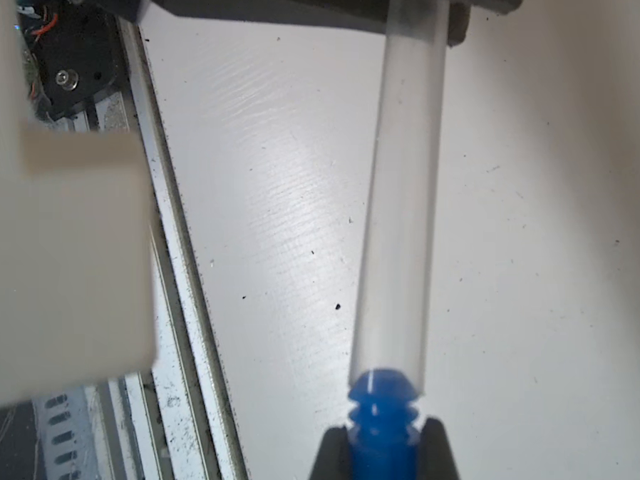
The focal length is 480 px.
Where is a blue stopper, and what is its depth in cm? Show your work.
Pixel: (376, 443)
Endpoints: (349, 443), (417, 442)
Span in the image = √((417 − 349)² + (443 − 442)²) = 68 px
True span ≈ 1.3 cm
Depth = focal length × true span ÷ span in the image = 480 × 1.3 ÷ 68 = 9.2 cm
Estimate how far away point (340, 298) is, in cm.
26.0
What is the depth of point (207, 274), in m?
0.283
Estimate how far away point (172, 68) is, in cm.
30.8
